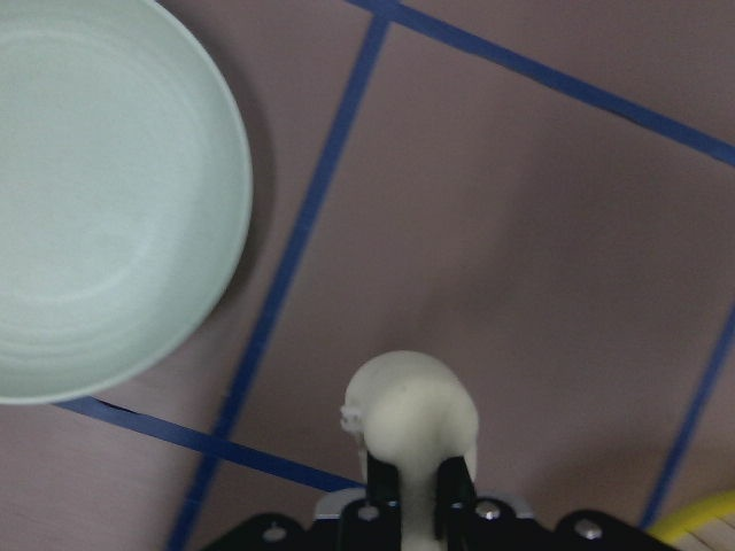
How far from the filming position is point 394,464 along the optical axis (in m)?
0.140

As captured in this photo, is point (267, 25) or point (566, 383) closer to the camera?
point (267, 25)

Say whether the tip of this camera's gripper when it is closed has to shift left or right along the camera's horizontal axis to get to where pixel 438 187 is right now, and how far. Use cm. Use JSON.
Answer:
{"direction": "right", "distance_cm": 2.2}

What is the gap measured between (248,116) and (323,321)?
0.363 feet

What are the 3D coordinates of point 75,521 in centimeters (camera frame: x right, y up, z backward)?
(-15.2, -12.7, -27.1)

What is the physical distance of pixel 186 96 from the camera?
25.6cm

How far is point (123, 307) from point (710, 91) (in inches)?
12.92

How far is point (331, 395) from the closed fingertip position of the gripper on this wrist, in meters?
0.123

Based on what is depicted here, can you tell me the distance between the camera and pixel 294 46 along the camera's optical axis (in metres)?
0.266

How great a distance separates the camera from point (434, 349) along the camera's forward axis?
0.926 feet

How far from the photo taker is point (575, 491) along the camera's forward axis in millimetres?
294

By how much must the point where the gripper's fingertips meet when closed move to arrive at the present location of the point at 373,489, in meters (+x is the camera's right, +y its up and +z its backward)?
(-0.012, 0.007, 0.035)

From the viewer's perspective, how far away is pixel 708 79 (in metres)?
0.286

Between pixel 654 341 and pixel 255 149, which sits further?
pixel 654 341

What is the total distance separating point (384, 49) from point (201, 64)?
0.090 m

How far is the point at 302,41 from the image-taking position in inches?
10.47

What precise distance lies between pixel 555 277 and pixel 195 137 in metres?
0.199

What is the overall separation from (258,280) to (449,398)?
0.143 m

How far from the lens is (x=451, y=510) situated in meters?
0.121

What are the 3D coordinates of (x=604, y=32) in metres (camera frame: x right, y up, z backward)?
(0.122, 0.128, -0.279)

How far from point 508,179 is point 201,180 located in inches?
6.17

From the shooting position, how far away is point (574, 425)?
0.292 meters

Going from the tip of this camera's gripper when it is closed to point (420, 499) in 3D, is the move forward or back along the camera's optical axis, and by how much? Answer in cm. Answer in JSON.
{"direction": "back", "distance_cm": 2.0}

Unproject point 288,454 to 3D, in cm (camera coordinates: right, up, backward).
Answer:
(-4.4, -9.4, -27.9)

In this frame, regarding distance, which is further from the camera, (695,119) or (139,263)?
(695,119)
